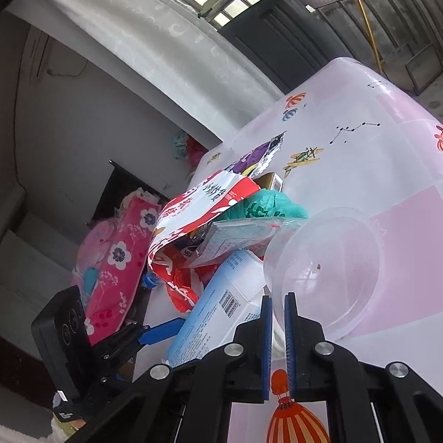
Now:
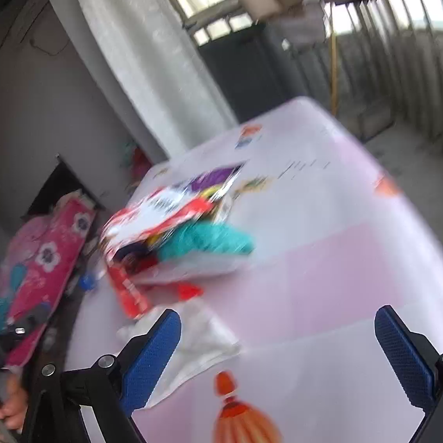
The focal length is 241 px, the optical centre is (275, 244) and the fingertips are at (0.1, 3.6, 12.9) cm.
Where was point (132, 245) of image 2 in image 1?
[185, 236]
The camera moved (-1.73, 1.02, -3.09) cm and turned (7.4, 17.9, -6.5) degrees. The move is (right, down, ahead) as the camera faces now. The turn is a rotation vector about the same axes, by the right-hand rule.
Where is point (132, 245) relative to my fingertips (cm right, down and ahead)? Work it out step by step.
In image 1: (185, 236)
Lens distortion: too large to triangulate
Estimated depth ≈ 25.5 cm
Right of the camera ≈ -17.4 cm
Down from the camera ≈ 0.1 cm
Offset = (right, down, depth) − fingertips = (-17.4, 0.1, 25.5) − (0.1, 3.6, 12.9) = (-17.5, -3.5, 12.6) cm
If I closed now, would that point be between the fingertips? no
